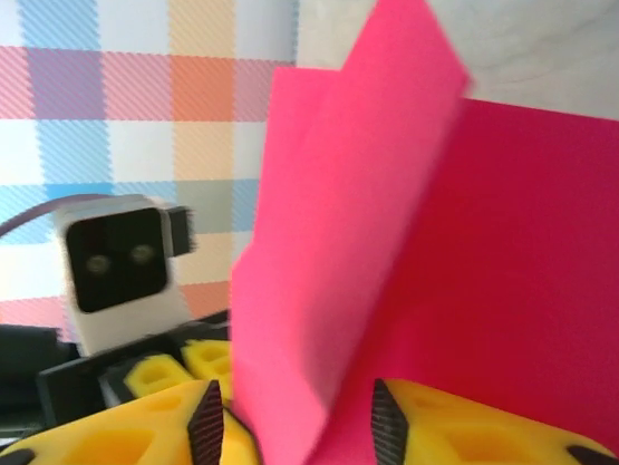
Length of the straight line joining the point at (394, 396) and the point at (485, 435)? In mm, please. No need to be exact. around 16 mm
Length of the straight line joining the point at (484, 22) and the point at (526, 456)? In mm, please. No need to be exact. around 262 mm
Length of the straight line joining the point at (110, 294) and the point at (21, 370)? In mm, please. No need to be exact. around 86 mm
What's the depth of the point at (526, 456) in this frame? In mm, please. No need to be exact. around 62 mm
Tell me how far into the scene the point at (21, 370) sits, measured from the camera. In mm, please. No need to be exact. around 216 mm
